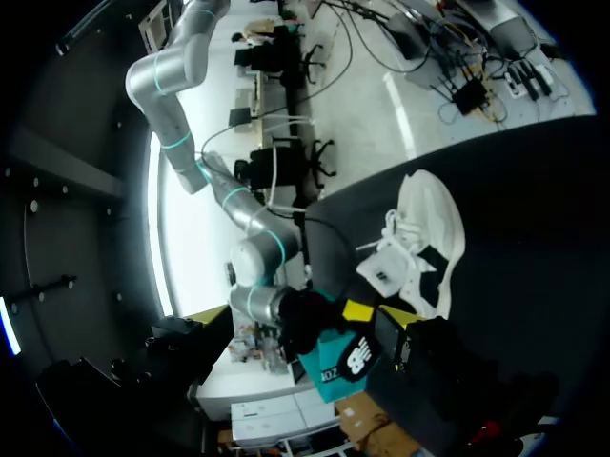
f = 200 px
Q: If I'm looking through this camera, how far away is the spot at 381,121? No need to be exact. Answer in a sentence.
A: From the lens, the spot at 381,121 is about 1.3 m away.
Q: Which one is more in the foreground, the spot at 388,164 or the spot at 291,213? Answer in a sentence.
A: Checking the spot at 388,164 against the spot at 291,213, the one with less depth is the spot at 388,164.
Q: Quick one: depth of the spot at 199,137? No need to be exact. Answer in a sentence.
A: The spot at 199,137 lies at roughly 2.8 m from the camera.
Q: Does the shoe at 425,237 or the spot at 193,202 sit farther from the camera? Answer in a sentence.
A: In terms of distance to the camera, between the shoe at 425,237 and the spot at 193,202 the larger belongs to the spot at 193,202.
